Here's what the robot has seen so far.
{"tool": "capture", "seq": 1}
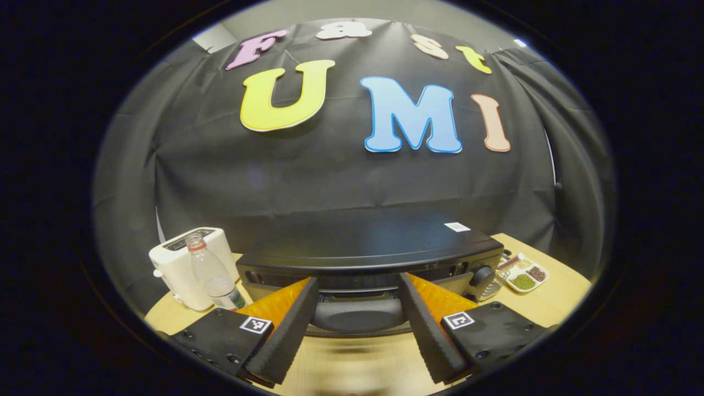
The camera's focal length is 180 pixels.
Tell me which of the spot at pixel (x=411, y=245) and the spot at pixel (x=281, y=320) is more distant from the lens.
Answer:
The spot at pixel (x=411, y=245).
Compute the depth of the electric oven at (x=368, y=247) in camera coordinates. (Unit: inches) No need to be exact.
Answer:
8 inches.
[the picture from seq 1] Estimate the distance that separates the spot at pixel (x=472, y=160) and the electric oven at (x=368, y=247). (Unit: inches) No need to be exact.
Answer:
23 inches.
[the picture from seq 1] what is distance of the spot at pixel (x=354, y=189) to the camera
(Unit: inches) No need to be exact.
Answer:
20 inches.
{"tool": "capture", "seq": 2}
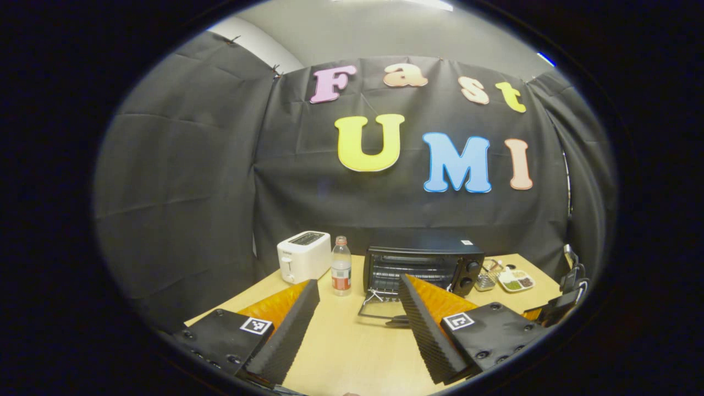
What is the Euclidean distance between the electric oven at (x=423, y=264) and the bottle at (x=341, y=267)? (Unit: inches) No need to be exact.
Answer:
13 inches.
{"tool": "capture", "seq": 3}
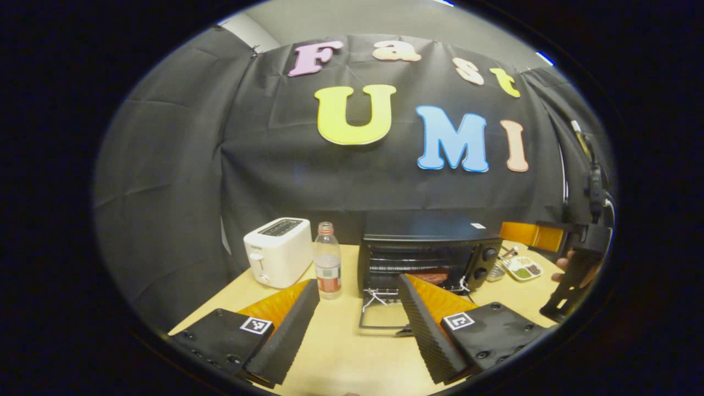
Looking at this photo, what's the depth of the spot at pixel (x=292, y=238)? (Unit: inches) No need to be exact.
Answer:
18 inches.
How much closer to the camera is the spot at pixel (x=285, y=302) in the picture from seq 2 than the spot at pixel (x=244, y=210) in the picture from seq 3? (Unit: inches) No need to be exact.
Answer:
26 inches.
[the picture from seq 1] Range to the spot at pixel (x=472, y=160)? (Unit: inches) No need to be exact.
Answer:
20 inches.
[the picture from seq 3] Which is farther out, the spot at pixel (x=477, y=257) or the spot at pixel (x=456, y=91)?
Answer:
The spot at pixel (x=456, y=91).
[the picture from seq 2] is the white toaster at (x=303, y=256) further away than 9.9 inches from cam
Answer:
Yep.
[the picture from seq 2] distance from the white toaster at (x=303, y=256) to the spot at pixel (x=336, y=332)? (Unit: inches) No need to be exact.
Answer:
12 inches.
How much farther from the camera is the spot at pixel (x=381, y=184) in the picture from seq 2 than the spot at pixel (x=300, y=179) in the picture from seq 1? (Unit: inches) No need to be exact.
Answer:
12 inches.
